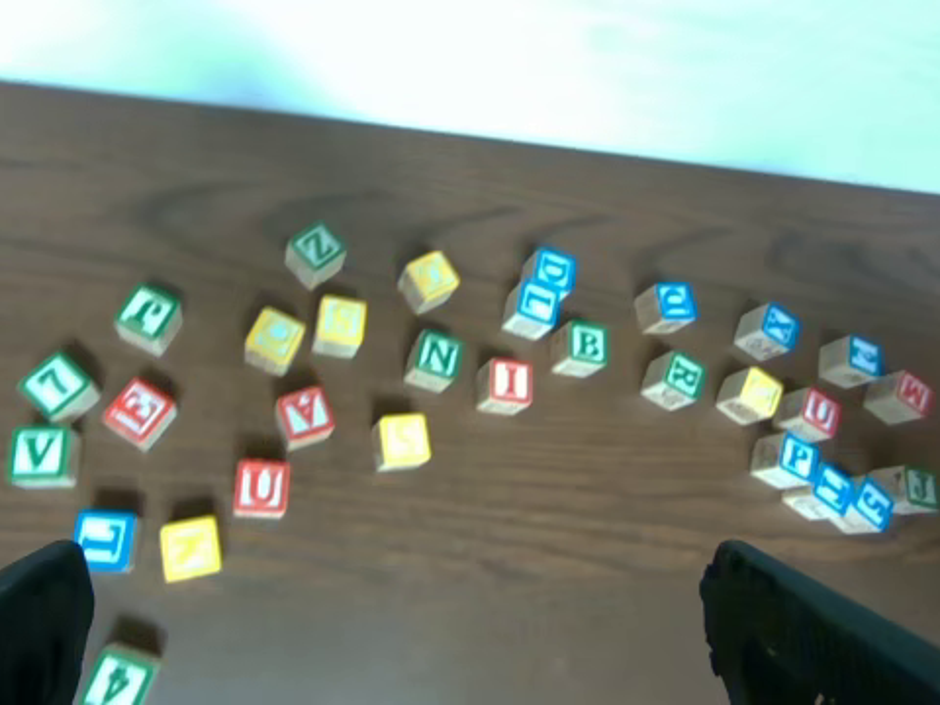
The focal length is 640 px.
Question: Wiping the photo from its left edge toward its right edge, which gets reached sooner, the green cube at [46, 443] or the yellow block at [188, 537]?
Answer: the green cube

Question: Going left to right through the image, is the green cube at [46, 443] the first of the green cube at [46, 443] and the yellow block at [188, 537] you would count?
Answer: yes

